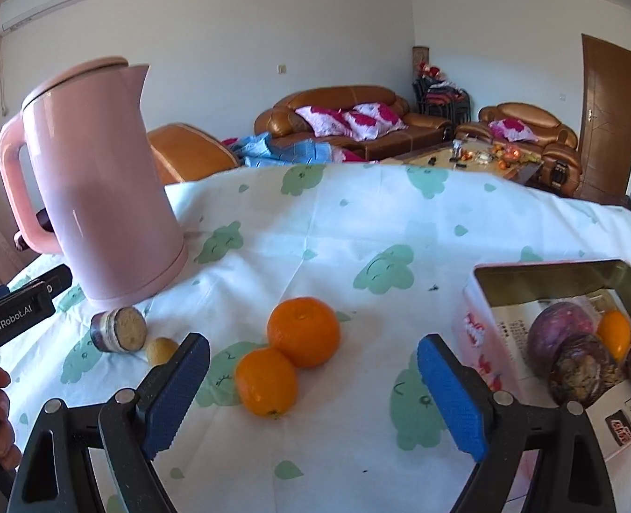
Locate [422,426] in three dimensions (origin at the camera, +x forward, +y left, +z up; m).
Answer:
(0.132, -0.060, -0.094)

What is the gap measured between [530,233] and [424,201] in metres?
0.117

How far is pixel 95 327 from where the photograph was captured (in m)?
0.169

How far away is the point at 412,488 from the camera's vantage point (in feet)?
0.336

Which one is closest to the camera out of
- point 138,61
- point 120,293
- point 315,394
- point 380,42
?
point 315,394

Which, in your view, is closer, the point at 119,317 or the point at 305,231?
the point at 119,317

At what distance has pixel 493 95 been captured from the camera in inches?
116.31

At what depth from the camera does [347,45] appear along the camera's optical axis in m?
2.693

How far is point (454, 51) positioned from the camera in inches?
119.00

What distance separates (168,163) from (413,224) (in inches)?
42.81

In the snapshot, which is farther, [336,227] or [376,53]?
[376,53]

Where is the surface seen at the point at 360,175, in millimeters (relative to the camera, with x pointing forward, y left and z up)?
(291, -47, 84)

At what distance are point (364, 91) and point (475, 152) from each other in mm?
1701

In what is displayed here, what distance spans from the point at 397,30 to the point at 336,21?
4.065 feet

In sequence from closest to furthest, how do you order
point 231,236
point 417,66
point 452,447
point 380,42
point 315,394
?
point 452,447, point 315,394, point 231,236, point 380,42, point 417,66

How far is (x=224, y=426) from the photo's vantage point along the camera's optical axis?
0.140 metres

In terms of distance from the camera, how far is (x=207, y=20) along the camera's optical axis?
1701 mm

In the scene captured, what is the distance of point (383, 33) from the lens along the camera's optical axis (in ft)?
9.614

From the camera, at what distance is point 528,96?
8.415 feet

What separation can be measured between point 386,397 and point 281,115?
8.248ft

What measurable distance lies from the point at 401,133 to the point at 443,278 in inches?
107.27

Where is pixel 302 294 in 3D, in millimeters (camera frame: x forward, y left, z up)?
(232, 11, -31)

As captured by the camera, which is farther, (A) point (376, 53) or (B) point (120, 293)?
(A) point (376, 53)
